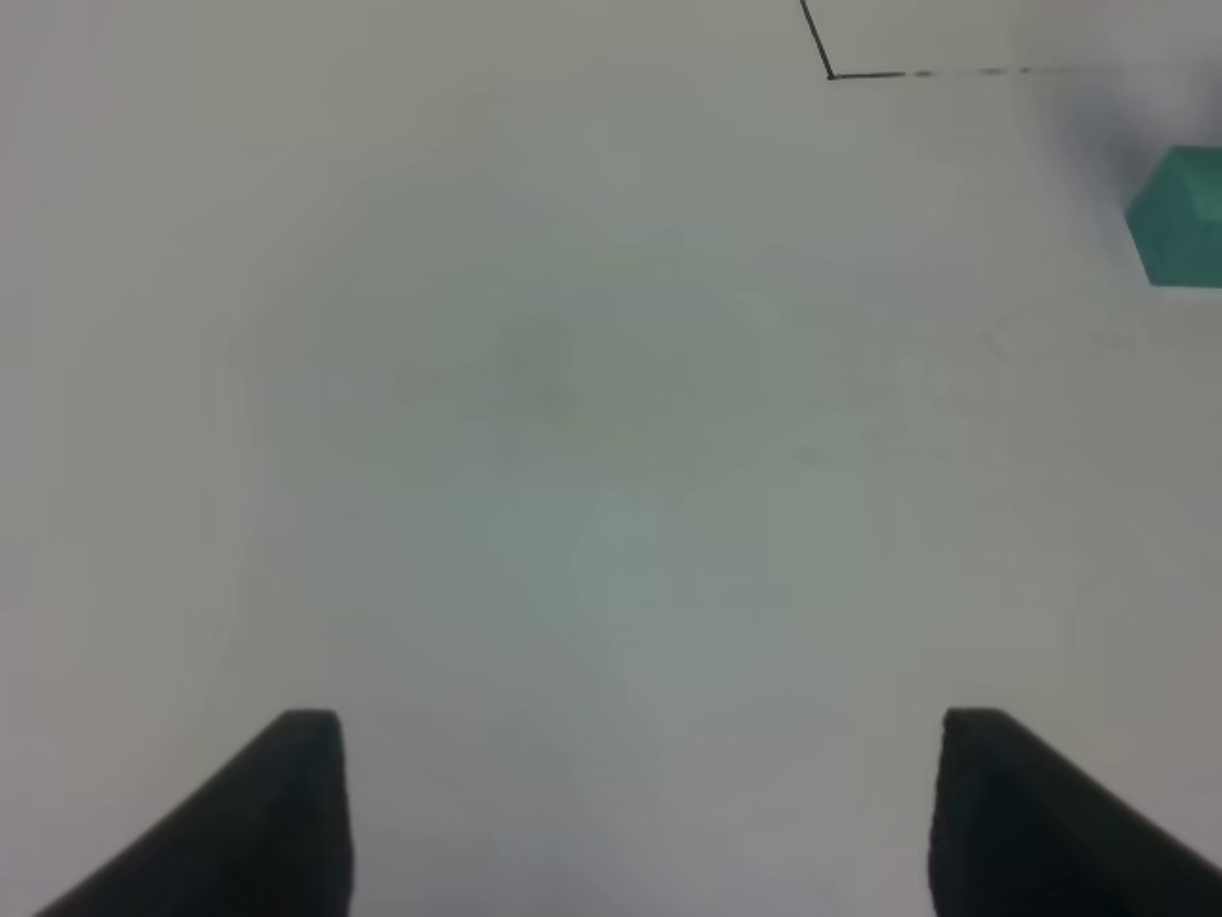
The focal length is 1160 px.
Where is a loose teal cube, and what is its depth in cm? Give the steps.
Position in the image: (1180, 214)
Edge pixels: (1174, 148), (1174, 287)
Size in the image = 287 − 148 = 139 px
Actual size ≈ 5.5 cm
Depth = focal length × actual size / size in the image = 1160 × 5.5 / 139 = 45.9 cm
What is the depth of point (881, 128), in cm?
50.9
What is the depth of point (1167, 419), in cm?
43.7
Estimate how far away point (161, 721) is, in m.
0.349
